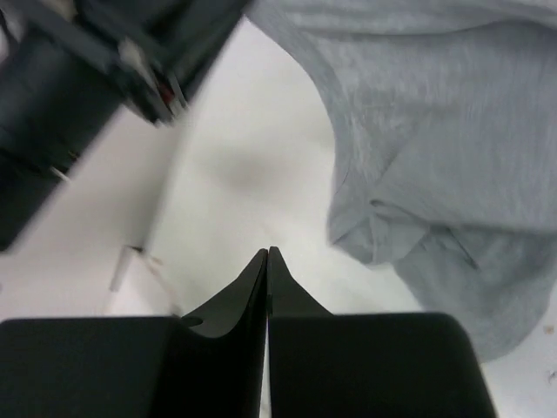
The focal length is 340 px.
Measured from the camera, the closer of the point at (408, 242) and the point at (298, 72) is the point at (408, 242).
Measured from the camera, the point at (46, 232) is 54.6 centimeters away.
The picture puts the point at (422, 123) at a depth of 30.7 centimeters.
Depth comparison of the point at (496, 377) and the point at (252, 398): the farther is the point at (496, 377).
The point at (537, 329) appears at a camera distance of 22.5 centimeters.
